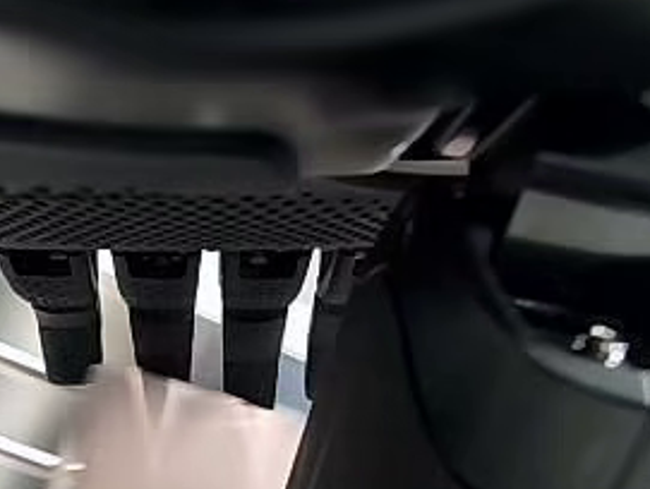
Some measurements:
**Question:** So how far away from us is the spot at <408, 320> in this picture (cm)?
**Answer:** 7.1 cm.

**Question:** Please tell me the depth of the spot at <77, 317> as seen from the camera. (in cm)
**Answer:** 13.7 cm.

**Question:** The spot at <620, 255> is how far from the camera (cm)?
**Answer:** 7.0 cm.

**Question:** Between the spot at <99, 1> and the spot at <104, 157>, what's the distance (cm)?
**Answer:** 1.5 cm.

